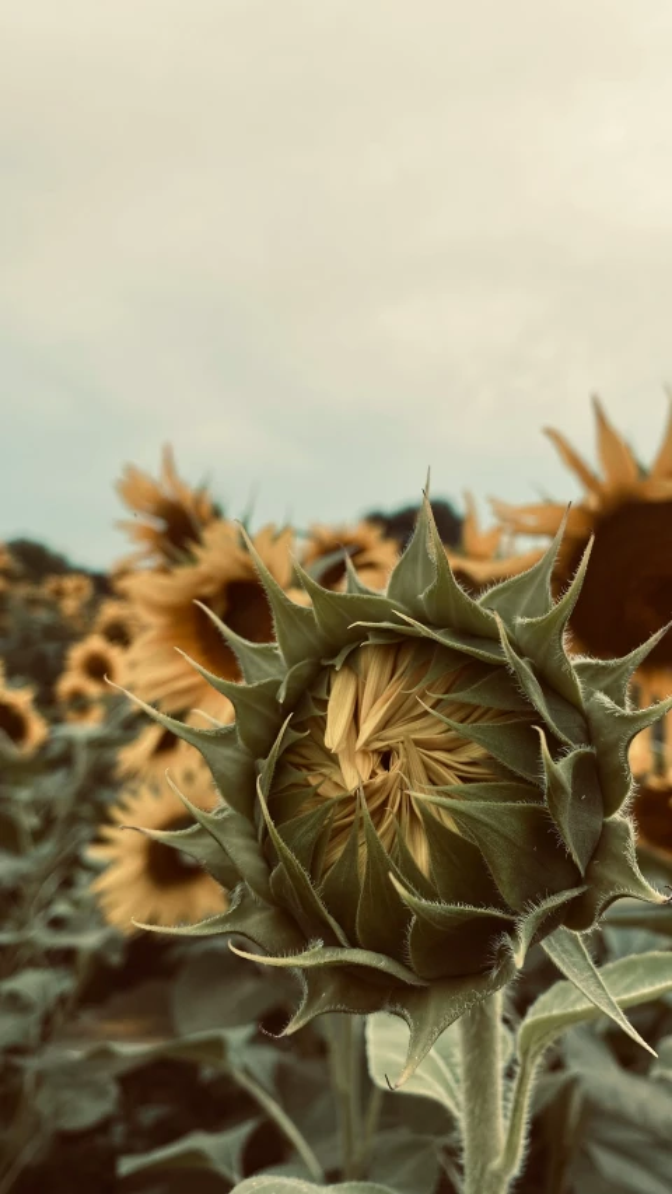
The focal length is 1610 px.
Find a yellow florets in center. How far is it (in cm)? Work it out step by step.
Position in the image: (389, 743)
Opposite edges: (328, 869), (423, 648)
Apparent span = √((423 − 328)² + (869 − 648)²) = 241 px
True span ≈ 4.3 cm
Depth = focal length × true span / apparent span = 1610 × 4.3 / 241 = 28.7 cm
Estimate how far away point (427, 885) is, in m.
0.275
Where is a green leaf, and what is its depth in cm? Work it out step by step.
Position in the image: (336, 959)
Opposite edges: (231, 949), (423, 979)
Apparent span = √((423 − 231)² + (979 − 949)²) = 194 px
True span ≈ 3.3 cm
Depth = focal length × true span / apparent span = 1610 × 3.3 / 194 = 27.4 cm
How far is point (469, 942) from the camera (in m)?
0.276
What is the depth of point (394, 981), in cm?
27.8
